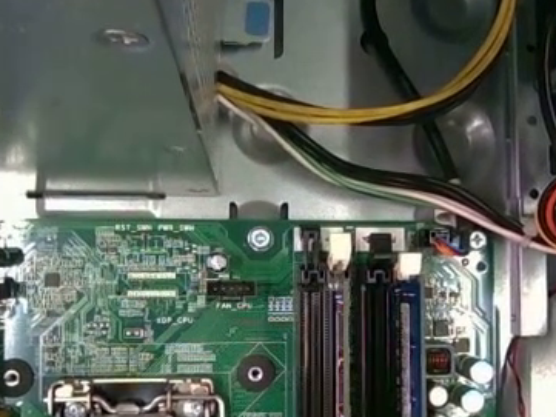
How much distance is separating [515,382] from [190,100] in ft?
0.548

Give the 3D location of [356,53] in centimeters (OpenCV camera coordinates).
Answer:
(2.8, -5.5, 21.9)

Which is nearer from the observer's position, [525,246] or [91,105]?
[91,105]

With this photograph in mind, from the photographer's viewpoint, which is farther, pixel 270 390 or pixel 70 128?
pixel 270 390

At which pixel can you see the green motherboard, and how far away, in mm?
(150, 320), 194 mm

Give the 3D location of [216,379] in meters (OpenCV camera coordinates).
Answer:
(-0.020, 0.055, 0.193)

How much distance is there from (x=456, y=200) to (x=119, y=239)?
110 mm

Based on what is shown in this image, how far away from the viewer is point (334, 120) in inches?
7.08

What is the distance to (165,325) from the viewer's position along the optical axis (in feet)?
0.638

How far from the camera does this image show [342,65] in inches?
8.60

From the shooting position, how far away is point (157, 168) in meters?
0.159

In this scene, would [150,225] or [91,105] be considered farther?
[150,225]

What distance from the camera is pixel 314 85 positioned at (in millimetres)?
217

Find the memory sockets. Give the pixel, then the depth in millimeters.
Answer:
(325, 383), 190 millimeters

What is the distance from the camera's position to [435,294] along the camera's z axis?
20.0cm

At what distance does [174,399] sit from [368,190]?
9.2 centimetres

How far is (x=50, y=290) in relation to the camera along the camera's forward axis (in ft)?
0.636

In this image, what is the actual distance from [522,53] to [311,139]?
83mm

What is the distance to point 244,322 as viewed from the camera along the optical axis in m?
0.196
